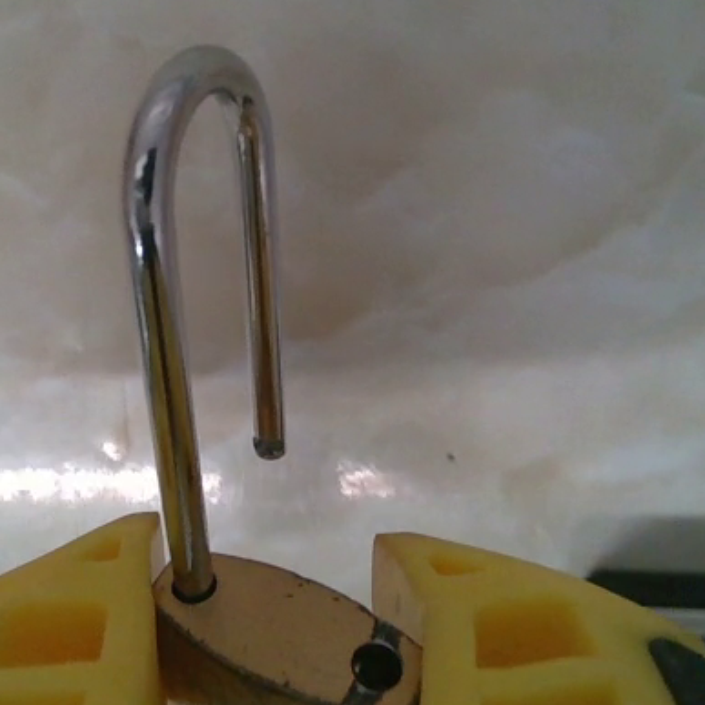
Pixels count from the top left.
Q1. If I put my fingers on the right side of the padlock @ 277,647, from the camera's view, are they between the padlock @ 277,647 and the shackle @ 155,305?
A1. no

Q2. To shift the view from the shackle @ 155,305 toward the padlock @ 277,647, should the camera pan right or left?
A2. right

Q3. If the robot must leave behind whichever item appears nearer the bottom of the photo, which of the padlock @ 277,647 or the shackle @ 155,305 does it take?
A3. the shackle

